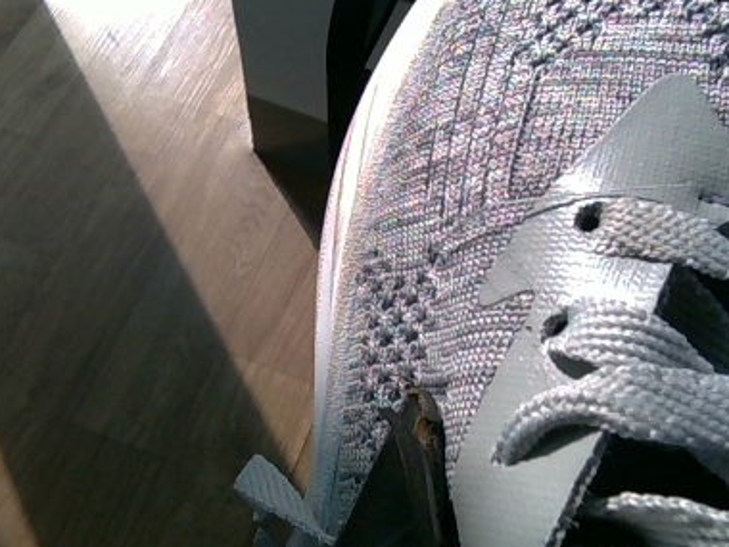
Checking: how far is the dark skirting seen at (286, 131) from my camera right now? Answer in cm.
75.7
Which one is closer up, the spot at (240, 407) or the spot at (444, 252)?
spot at (444, 252)
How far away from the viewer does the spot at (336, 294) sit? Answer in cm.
11.6
